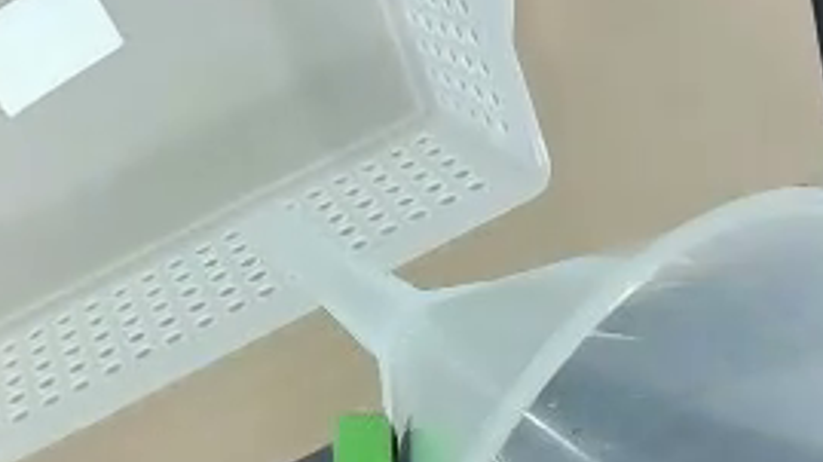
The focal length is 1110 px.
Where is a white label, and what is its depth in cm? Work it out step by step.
Position in the image: (44, 41)
Opposite edges: (15, 1), (67, 80)
Size in pixels = sqrt((67 - 15)^2 + (80 - 1)^2) = 95 px
Real size: about 3.5 cm
Distance from the camera = focal length * real size / size in pixels = 1110 * 3.5 / 95 = 40.9 cm
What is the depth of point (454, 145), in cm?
43.1
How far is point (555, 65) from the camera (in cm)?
46.8
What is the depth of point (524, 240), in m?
0.490
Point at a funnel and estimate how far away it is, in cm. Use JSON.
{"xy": [702, 402], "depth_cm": 17.9}
